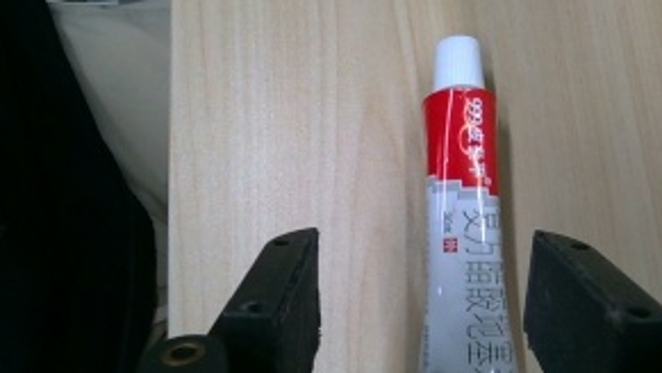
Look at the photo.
- Width of the white lid please.
- 13 mm
- Give me the range from the camera to the white lid.
- 143 mm
